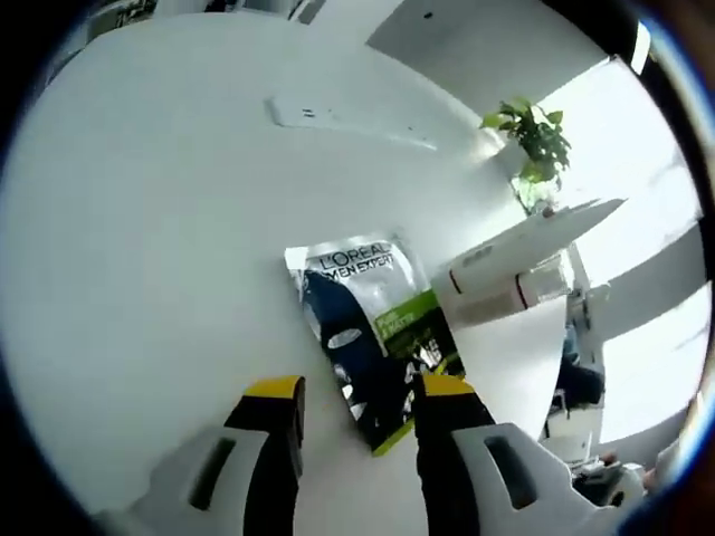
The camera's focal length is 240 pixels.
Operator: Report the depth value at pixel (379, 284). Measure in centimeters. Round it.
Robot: approx. 18 cm
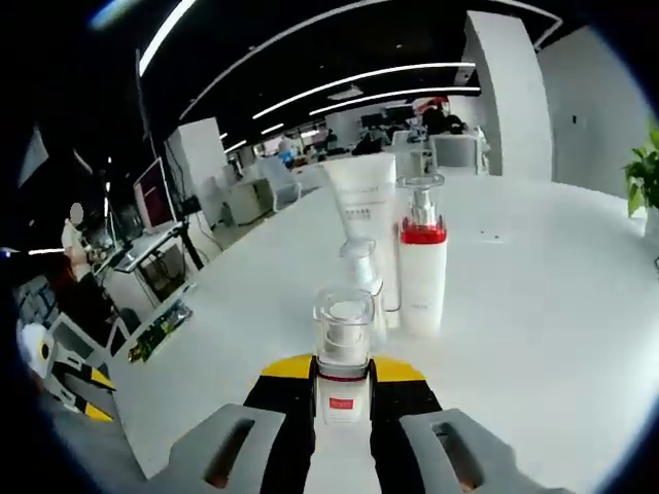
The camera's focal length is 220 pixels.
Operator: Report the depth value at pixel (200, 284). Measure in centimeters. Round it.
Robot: approx. 44 cm
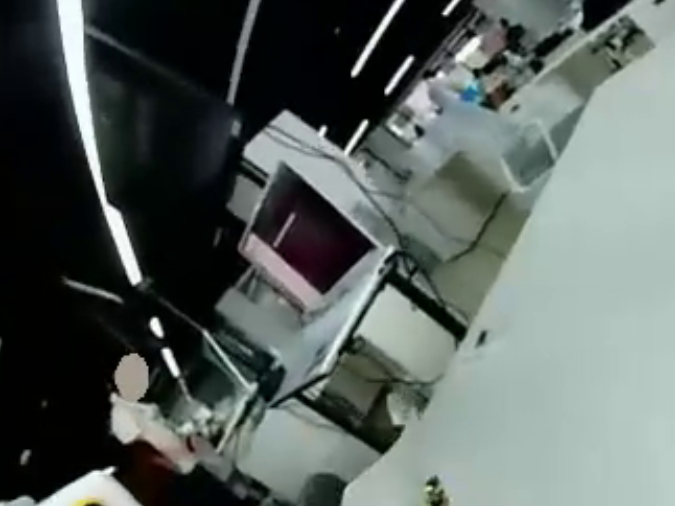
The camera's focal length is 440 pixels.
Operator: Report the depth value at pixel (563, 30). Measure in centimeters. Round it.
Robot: approx. 259 cm
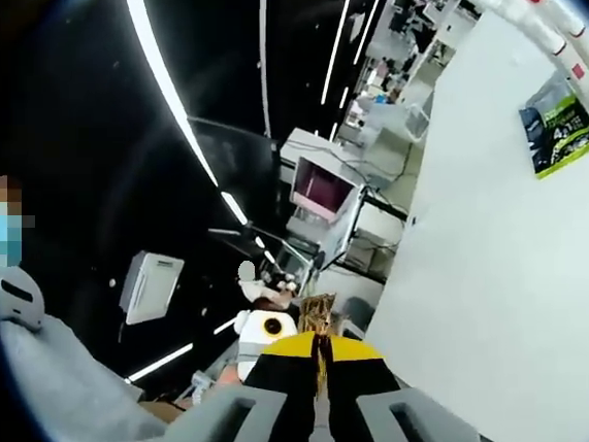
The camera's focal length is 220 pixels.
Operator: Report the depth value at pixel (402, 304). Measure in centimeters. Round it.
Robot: approx. 35 cm
